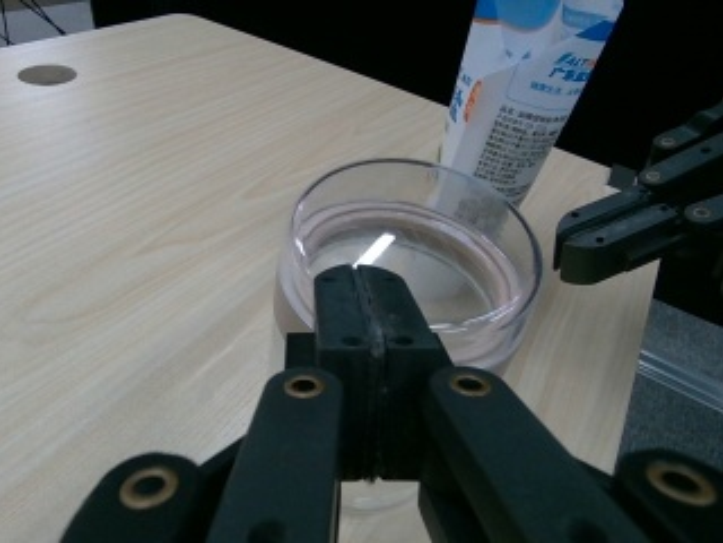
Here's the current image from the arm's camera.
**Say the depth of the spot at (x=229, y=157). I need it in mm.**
Roughly 370mm.

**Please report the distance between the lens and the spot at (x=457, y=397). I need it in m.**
Roughly 0.071m.

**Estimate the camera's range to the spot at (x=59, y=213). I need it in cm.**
Roughly 28.5cm.

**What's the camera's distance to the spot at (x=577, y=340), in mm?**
Roughly 289mm.

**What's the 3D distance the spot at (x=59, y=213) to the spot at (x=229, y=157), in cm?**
Roughly 13.0cm.

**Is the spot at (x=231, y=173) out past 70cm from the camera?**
No.

